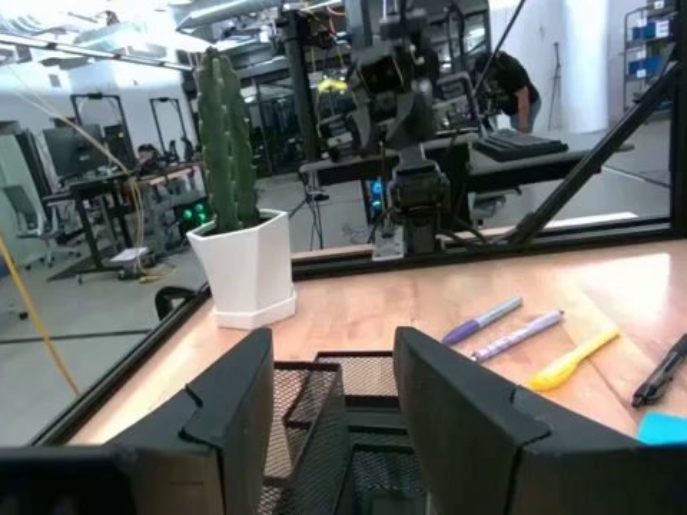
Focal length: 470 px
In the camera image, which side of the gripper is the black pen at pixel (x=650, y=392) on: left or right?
right
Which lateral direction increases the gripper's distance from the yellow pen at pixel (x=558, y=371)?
left
